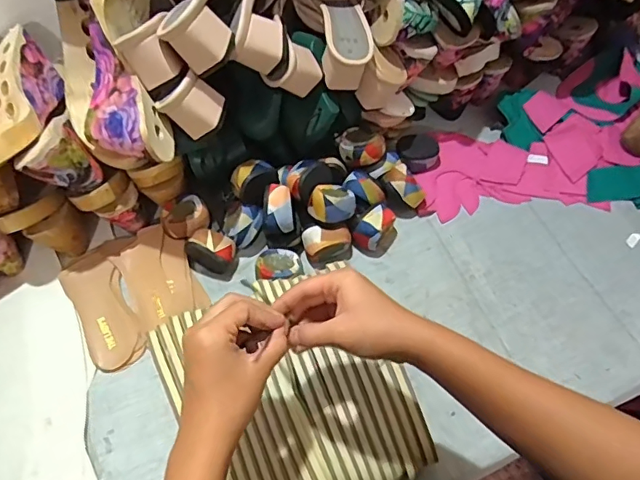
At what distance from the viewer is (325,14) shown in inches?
23.49

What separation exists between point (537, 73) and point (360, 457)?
0.63m

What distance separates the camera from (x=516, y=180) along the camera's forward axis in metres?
0.72

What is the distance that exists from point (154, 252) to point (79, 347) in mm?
147

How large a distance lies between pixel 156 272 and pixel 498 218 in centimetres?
47.2

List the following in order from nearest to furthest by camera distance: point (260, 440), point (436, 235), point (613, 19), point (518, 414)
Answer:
point (518, 414) < point (260, 440) < point (436, 235) < point (613, 19)

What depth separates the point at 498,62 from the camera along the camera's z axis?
731 millimetres

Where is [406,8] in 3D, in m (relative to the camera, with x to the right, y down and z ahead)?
(0.103, -0.274, 0.588)

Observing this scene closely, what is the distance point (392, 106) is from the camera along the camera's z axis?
0.69m

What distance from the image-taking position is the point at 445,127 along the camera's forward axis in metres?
0.83

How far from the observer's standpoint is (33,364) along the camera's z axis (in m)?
0.59

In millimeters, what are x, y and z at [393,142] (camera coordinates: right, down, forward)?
(110, -147, 749)

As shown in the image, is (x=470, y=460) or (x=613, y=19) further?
(x=613, y=19)

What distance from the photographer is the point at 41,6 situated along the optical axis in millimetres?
632

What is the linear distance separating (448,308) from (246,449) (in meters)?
0.29

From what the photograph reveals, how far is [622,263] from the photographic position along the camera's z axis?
652 mm

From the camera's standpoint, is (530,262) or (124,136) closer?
(124,136)

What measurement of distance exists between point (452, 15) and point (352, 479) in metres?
0.54

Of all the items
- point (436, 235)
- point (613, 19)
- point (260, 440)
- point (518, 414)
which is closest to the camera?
point (518, 414)

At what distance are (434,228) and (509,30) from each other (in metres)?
0.29

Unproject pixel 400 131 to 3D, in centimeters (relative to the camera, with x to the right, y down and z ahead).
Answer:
(12.3, -16.6, 76.0)

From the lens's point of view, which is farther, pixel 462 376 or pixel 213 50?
pixel 213 50

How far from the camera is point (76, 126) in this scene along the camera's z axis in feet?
1.92
